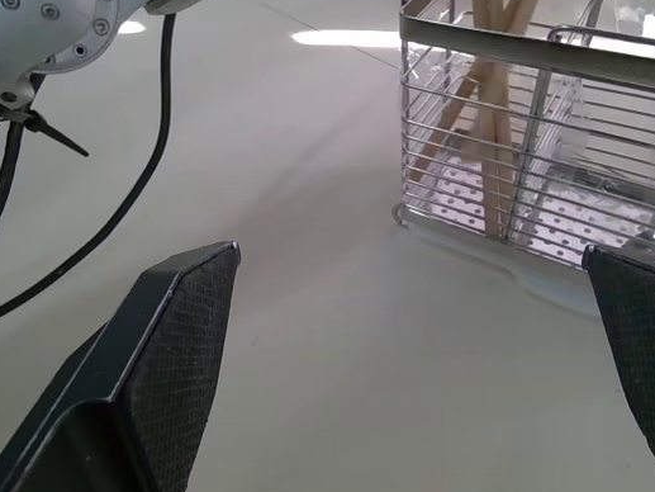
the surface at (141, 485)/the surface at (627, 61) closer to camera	the surface at (141, 485)
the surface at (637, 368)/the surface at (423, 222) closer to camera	the surface at (637, 368)
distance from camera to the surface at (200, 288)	8.2 centimetres
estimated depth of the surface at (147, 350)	6.4 centimetres
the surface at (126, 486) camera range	6.3 centimetres
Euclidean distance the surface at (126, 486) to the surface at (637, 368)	7.9 centimetres
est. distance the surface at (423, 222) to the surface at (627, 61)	15.9 centimetres
